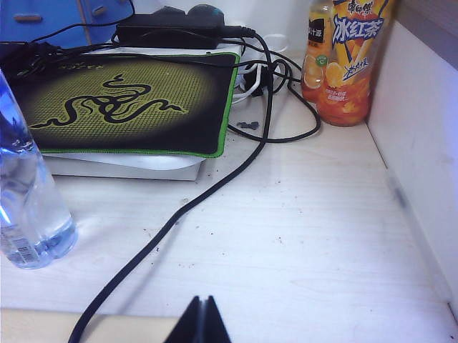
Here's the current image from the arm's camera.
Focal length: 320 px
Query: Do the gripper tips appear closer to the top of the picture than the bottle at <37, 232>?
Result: No
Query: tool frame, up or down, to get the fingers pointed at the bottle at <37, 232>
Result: Down
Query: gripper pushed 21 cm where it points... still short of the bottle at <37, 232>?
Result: No
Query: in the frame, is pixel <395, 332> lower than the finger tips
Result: Yes
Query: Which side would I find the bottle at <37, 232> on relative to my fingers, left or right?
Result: Left
